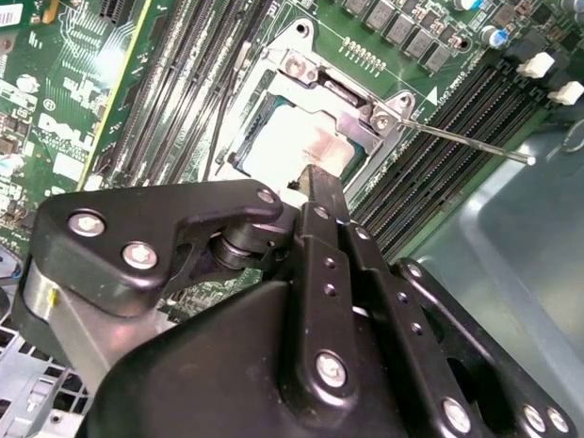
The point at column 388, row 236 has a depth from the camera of 21 cm.
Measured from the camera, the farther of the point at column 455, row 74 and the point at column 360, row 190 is the point at column 360, row 190.
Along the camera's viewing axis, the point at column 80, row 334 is 7 cm out.
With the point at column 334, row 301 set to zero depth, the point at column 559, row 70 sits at 7 cm.
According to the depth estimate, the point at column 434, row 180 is 19 cm from the camera.
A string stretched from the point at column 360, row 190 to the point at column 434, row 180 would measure 4 cm.
